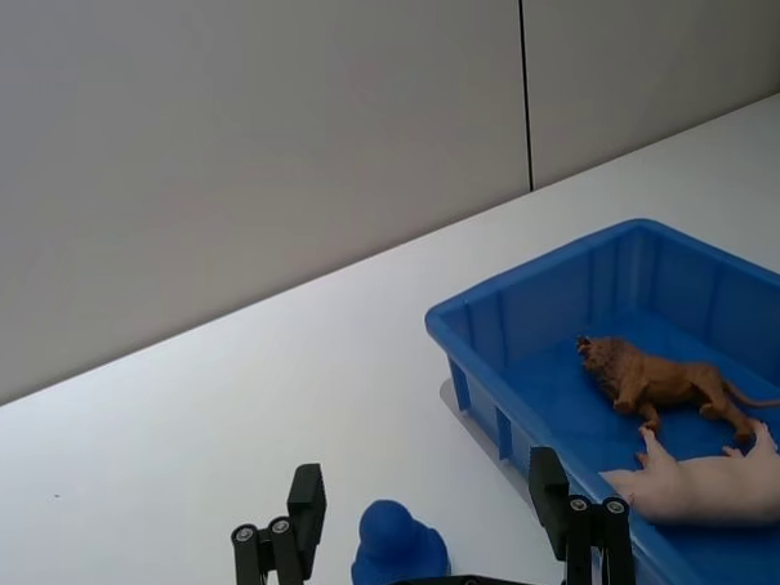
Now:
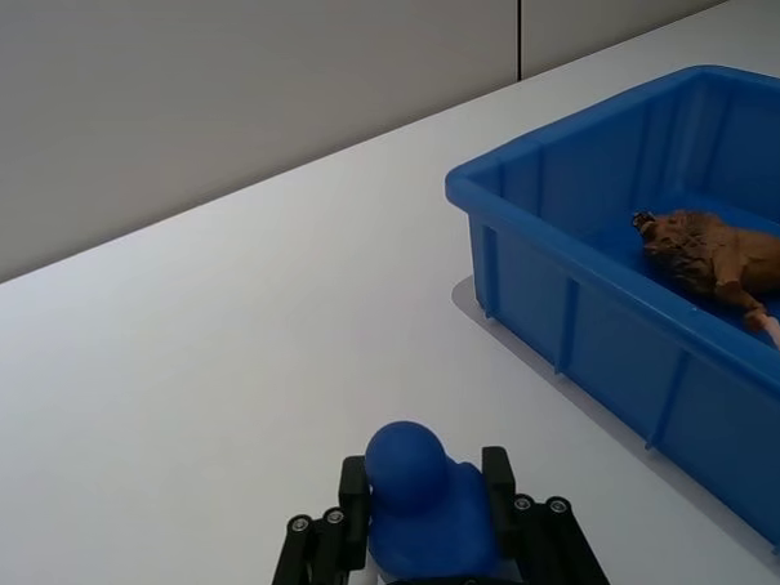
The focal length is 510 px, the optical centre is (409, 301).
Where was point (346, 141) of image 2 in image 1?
[380, 246]
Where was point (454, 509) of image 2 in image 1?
[399, 553]
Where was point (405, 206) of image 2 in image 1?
[417, 310]
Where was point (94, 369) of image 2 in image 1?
[182, 433]
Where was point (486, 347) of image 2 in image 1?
[457, 434]
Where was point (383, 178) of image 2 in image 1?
[404, 283]
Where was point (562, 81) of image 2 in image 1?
[565, 194]
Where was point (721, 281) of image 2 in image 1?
[618, 401]
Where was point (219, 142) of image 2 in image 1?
[280, 253]
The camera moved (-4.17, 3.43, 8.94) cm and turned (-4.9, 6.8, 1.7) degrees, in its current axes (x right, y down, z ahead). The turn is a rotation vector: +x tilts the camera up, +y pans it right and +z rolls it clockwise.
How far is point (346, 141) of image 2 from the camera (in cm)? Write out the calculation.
Same point in image 1: (380, 246)
Lens distortion: small
Corrected for the turn = (380, 246) rotated by (4.9, -6.8, -1.7) degrees = (315, 202)
Disparity in y = 202 - 141 = 61 px
Pixels from centre = 202 - 301 = -99 px
Depth = (focal length · move down - pixels from centre · move ahead) / disparity = (510 · 3.43 - (-99) · 8.94) / 61 = (1749.3 - (-885.06)) / 61 = 2634.36 / 61 = 43.2 cm
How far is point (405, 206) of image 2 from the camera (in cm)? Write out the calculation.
Same point in image 1: (417, 310)
Lens distortion: small
Corrected for the turn = (417, 310) rotated by (4.9, -6.8, -1.7) degrees = (356, 267)
Disparity in y = 267 - 206 = 61 px
Pixels from centre = 267 - 301 = -34 px
Depth = (focal length · move down - pixels from centre · move ahead) / disparity = (510 · 3.43 - (-34) · 8.94) / 61 = (1749.3 - (-303.96)) / 61 = 2053.26 / 61 = 33.7 cm
